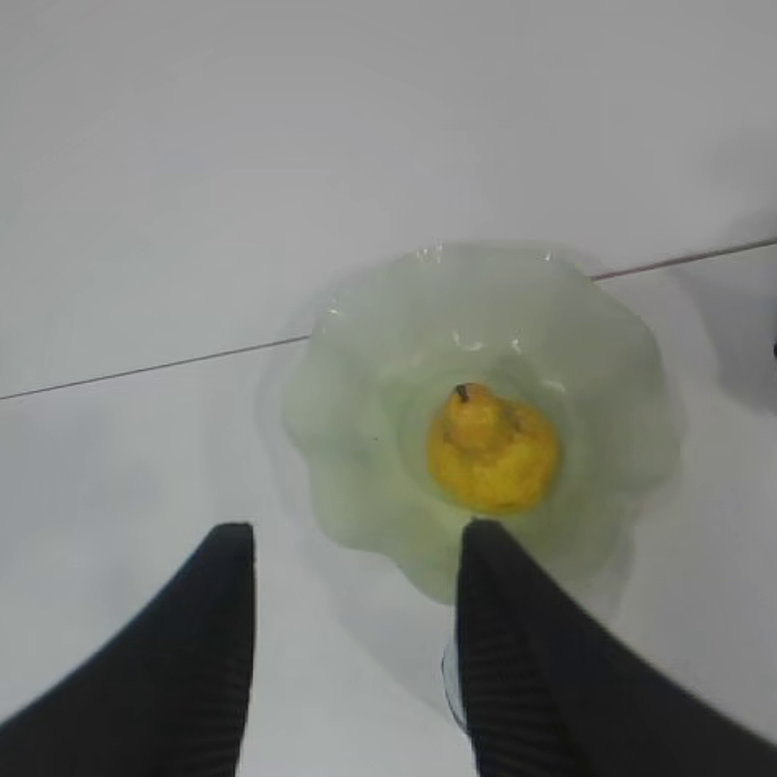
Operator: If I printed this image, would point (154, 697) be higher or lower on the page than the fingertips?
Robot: In the image, point (154, 697) appears lower than the fingertips.
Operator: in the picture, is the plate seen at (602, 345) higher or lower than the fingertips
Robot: The plate seen at (602, 345) is higher in the picture.
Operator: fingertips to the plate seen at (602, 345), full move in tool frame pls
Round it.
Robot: It's 15 centimetres right, 9 centimetres down and 36 centimetres forward in the gripper's frame.
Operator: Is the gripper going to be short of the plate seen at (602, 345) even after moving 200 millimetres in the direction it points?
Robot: Yes
